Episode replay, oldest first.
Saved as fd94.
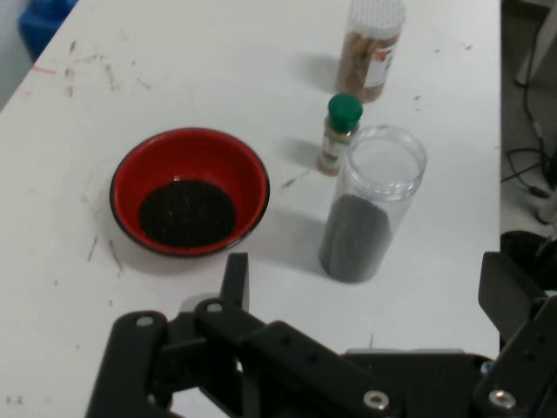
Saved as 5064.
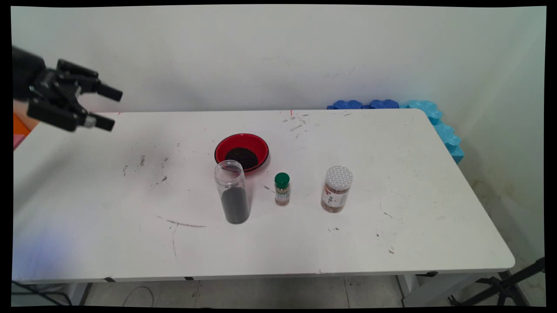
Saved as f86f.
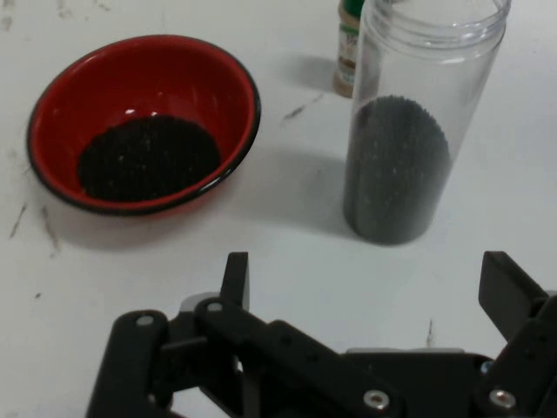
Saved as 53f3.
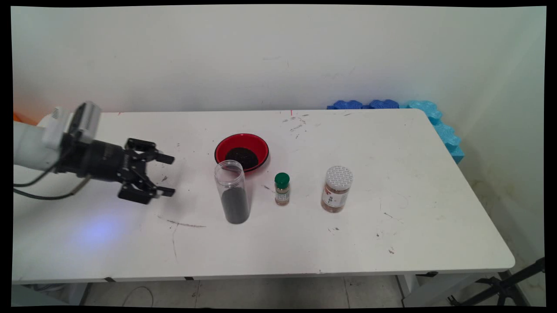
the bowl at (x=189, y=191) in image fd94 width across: 6.0 in.
